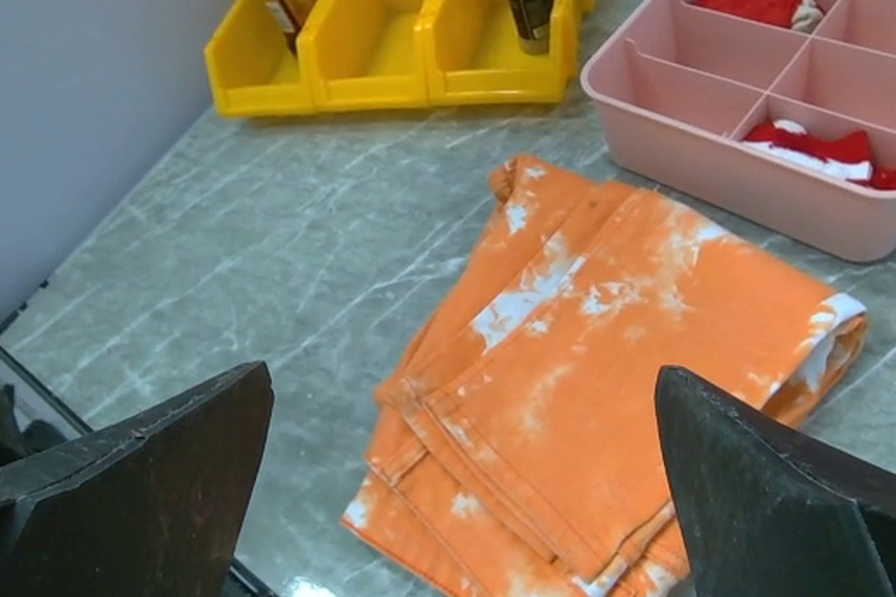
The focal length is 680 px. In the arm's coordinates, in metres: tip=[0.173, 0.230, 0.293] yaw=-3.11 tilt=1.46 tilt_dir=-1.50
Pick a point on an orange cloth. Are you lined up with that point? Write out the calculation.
Orange cloth: pixel (516, 486)
Where the gripper would land if lowered straight down: (624, 586)
Offset right in the picture ≈ -0.056 m
Offset up in the picture ≈ 0.057 m
Picture right, in the arm's axes = (cos(yaw), sin(yaw)) = (cos(-3.11), sin(-3.11)) = (-1.000, -0.032)
Picture up, in the arm's axes = (-sin(yaw), cos(yaw)) = (0.032, -1.000)
Move = offset right × picture right + offset up × picture up = -0.056 × (-1.000, -0.032) + 0.057 × (0.032, -1.000) = (0.058, -0.055) m
New position = tip + move = (0.173, 0.230) + (0.058, -0.055) = (0.231, 0.175) m
Distance to move = √(0.058² + (-0.055)²) = 0.080 m
Lined up (within 0.02 m)? 0.080 ≥ 0.02, so no
